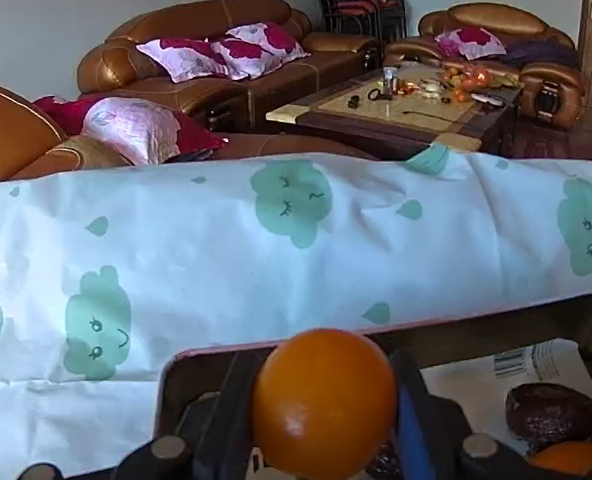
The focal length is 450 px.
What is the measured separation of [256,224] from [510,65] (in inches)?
131.50

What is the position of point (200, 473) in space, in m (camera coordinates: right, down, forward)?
(-0.018, 0.043, 0.072)

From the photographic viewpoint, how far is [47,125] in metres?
0.994

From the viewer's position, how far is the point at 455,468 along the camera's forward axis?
0.071 m

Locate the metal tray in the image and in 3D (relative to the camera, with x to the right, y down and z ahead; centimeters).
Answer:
(510, 326), at (9.4, 3.8, 17.6)

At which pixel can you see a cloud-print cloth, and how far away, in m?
[48,264], 0.229 m

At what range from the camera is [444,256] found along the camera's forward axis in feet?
0.718

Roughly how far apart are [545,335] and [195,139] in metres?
1.336

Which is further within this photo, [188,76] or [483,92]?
[188,76]

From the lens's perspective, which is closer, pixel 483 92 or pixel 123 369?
pixel 123 369

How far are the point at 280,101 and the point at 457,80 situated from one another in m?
0.983

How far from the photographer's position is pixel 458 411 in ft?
0.285

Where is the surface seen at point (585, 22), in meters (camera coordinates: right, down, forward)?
(2.585, -2.022, 3.024)

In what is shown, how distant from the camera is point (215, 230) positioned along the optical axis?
0.229 metres

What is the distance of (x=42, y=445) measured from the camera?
0.543 feet

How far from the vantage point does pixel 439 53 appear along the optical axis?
118.65 inches

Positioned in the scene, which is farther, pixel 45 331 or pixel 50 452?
pixel 45 331

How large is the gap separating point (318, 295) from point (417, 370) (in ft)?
0.393

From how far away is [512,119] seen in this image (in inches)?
74.75
